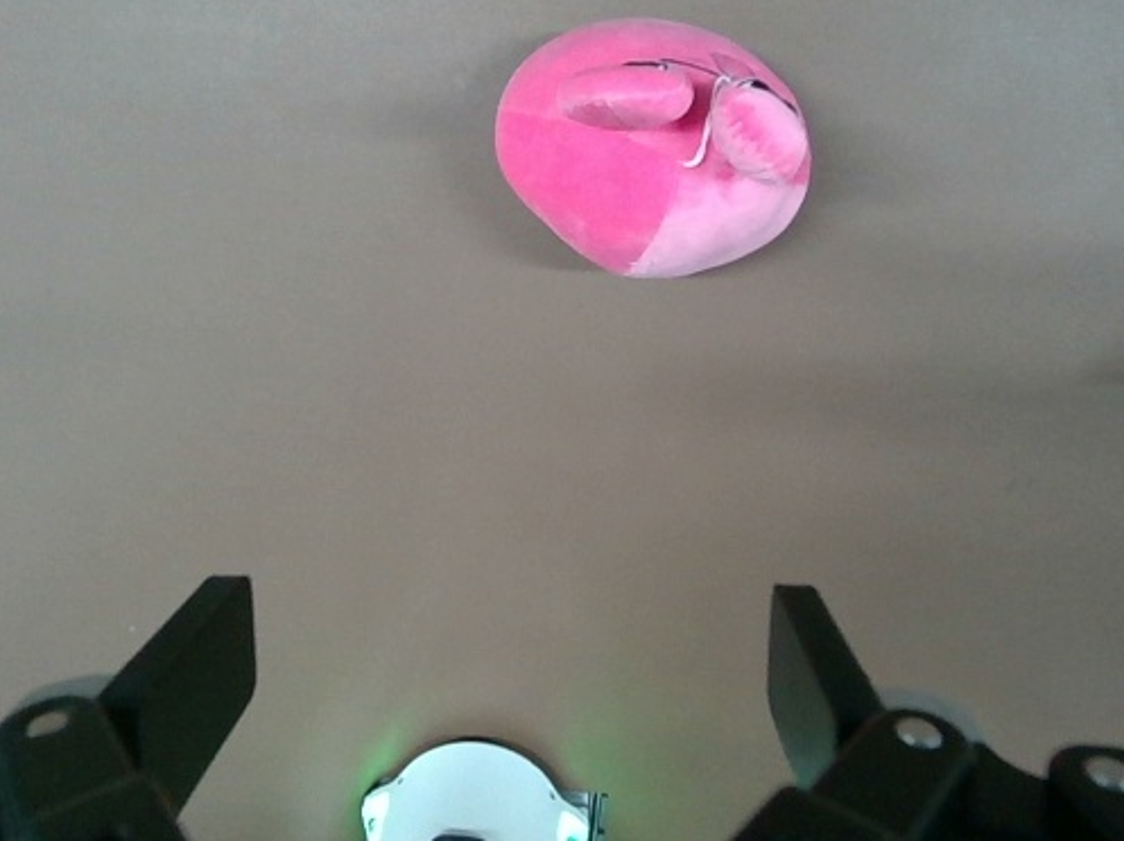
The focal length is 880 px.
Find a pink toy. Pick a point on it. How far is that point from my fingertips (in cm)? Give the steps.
Where the fingertips would meet: at (512, 639), depth: about 16.4 cm
Pink toy: at (627, 175), depth: about 44.1 cm
Ahead = object depth - fingertip depth = 44.1 - 16.4 = 27.7 cm
Right of the fingertips: about 4.1 cm
Down from the fingertips: about -12.9 cm
Total distance = sqrt(ahead^2 + right^2 + down^2) = sqrt(27.7^2 + 4.1^2 + (-12.9)^2) = 30.8 cm
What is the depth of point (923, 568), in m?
0.640
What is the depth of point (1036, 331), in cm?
59.8
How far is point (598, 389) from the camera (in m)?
0.623
